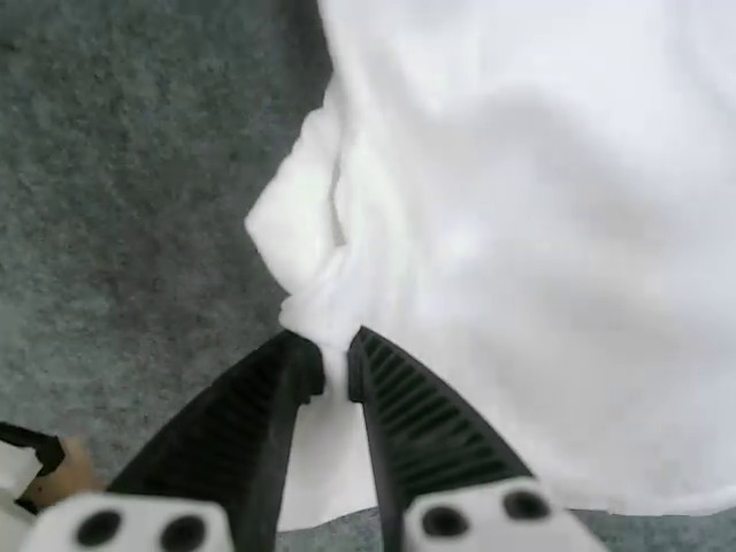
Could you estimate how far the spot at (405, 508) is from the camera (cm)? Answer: Its depth is about 7.9 centimetres.
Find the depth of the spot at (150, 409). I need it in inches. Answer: Looks like 7.0 inches.
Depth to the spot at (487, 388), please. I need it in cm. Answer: 15.9 centimetres.
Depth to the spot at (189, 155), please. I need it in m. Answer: It's roughly 0.137 metres from the lens.
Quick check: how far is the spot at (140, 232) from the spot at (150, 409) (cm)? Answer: Estimated: 6.6 centimetres.
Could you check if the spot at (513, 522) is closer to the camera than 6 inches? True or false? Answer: true
